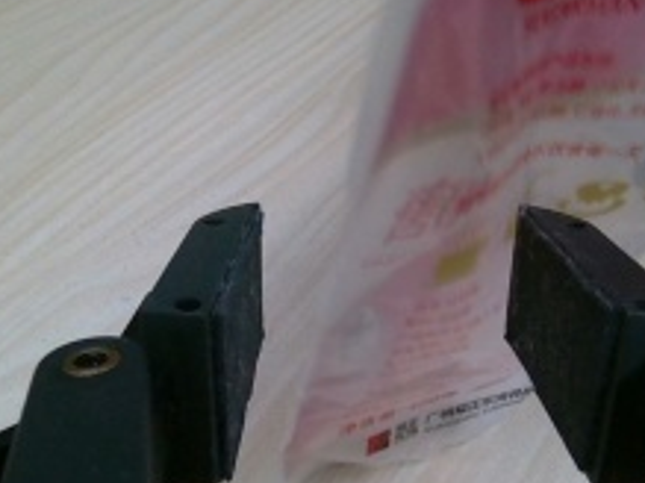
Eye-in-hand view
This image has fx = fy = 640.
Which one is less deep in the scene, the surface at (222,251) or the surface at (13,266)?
The surface at (222,251)

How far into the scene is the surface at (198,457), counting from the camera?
~85 mm

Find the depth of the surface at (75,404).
~68 mm

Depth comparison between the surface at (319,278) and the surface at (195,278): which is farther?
The surface at (319,278)

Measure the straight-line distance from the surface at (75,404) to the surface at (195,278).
~26 mm

